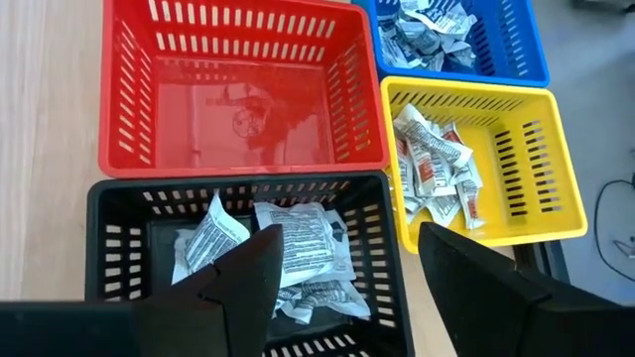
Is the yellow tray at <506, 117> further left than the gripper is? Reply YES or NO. NO.
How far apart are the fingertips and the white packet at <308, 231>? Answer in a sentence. The white packet at <308, 231> lies roughly 3.5 in from the fingertips.
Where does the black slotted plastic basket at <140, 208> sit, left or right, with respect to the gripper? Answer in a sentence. Aligning the TCP with the black slotted plastic basket requires a shift to the left.
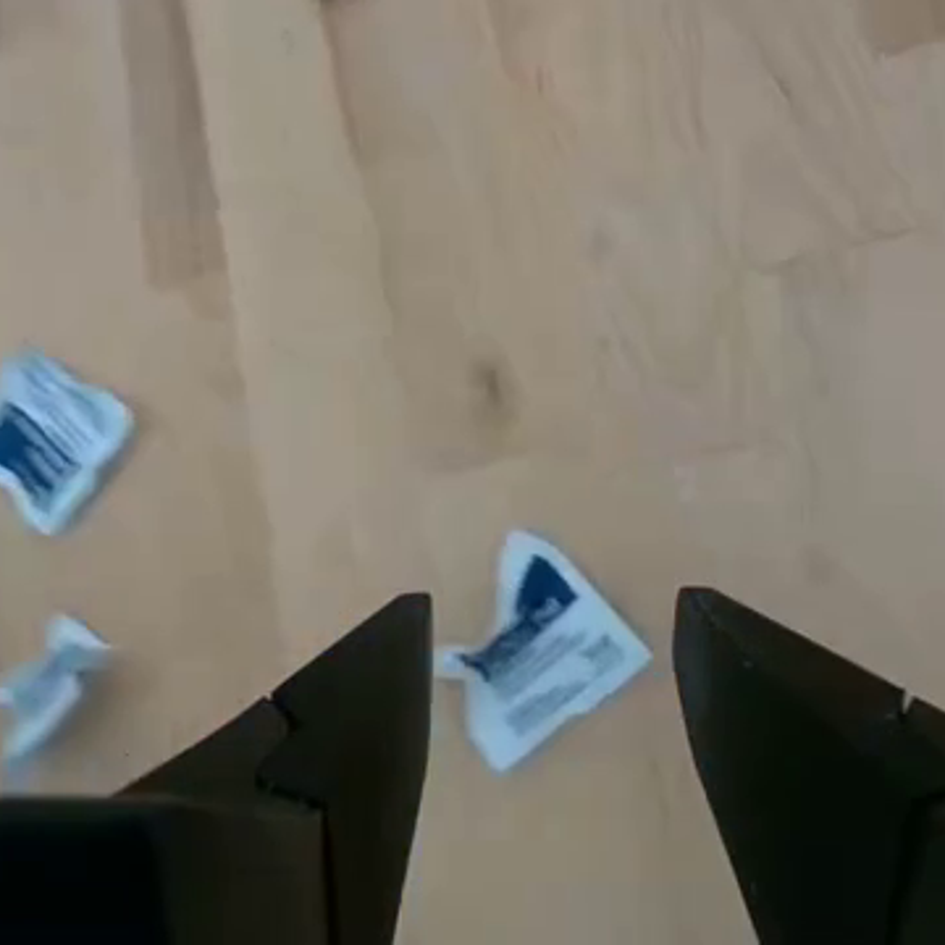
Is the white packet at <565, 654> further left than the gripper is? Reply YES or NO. NO.
